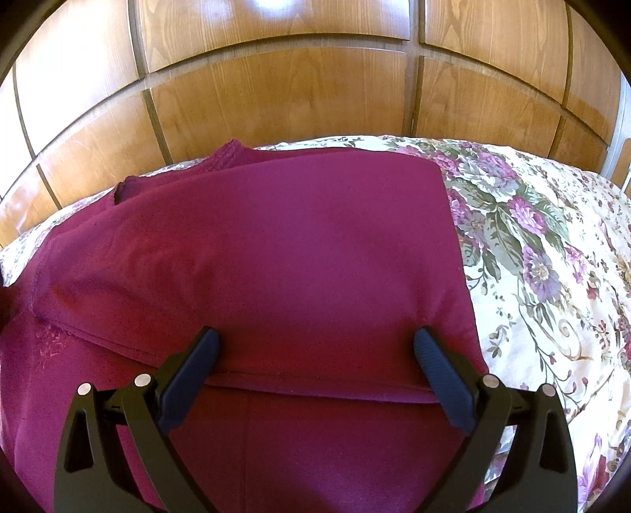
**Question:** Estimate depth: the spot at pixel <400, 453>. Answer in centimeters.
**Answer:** about 7.3cm

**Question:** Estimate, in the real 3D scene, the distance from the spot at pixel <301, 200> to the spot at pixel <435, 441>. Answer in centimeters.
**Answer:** about 14.4cm

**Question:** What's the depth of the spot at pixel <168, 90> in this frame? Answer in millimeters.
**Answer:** about 233mm

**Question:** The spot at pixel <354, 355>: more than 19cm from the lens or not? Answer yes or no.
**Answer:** no

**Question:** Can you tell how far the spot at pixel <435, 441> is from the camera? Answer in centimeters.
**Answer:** about 7.4cm

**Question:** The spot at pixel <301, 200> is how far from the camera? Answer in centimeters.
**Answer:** about 13.8cm

